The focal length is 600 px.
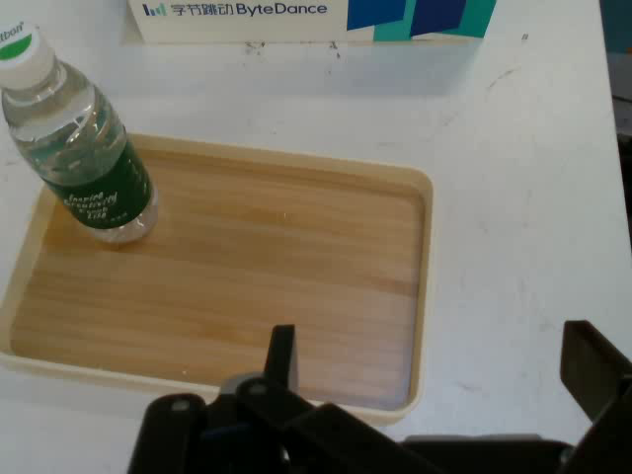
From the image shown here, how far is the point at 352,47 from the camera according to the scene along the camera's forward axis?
53.2 centimetres

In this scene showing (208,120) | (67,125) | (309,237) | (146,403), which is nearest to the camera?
(67,125)

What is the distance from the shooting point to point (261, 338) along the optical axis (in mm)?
431

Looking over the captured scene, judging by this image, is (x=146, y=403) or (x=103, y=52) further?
(x=103, y=52)

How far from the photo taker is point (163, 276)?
451 mm

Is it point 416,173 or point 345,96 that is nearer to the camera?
point 416,173

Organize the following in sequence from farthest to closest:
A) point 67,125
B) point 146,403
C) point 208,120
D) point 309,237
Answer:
point 208,120, point 309,237, point 146,403, point 67,125

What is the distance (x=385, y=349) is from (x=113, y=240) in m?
0.215

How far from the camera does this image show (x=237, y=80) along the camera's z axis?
521 millimetres

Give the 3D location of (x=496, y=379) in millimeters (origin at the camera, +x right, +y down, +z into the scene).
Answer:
(125, 100, 418)

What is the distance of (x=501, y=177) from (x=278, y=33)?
22.7cm

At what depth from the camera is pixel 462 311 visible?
0.437 m

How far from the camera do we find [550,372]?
419 millimetres

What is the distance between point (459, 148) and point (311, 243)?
0.147 metres

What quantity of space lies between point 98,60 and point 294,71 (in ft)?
0.572

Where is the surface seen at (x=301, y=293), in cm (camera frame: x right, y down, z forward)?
(-1.1, 4.3, 44.4)

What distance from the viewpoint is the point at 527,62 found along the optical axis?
0.521m

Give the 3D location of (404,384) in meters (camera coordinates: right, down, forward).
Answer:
(0.061, 0.103, 0.418)

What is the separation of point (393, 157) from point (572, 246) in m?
0.153

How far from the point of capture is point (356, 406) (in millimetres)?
413

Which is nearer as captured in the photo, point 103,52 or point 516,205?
point 516,205

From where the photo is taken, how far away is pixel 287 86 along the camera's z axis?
0.518m

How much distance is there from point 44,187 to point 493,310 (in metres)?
0.355
